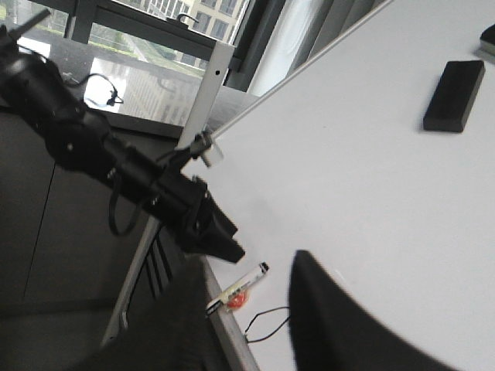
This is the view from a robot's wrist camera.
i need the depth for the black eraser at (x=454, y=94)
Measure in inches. 20.5
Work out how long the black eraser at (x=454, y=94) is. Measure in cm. 11.2
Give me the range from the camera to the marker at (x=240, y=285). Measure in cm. 52.9
